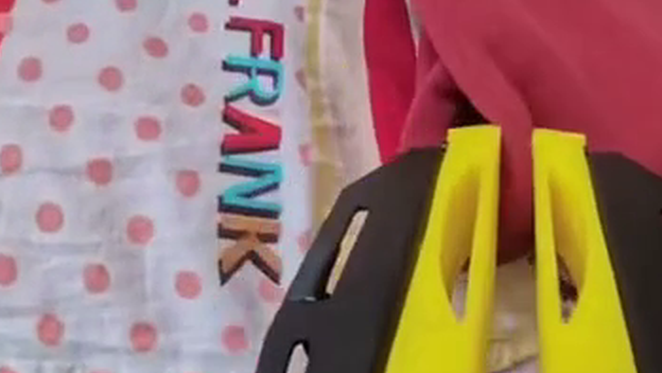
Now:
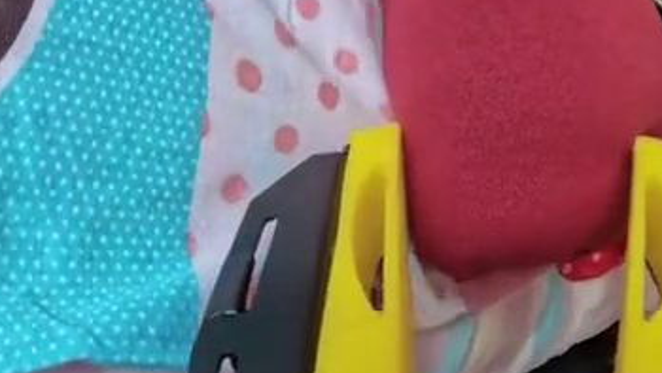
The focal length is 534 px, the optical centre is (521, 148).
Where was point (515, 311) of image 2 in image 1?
out of view
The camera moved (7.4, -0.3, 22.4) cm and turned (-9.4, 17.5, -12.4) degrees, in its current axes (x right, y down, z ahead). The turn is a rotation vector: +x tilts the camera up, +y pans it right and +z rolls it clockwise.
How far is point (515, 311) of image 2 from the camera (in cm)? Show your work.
Match in image 1: out of view, so can't triangulate
Depth ~ 25.5 cm
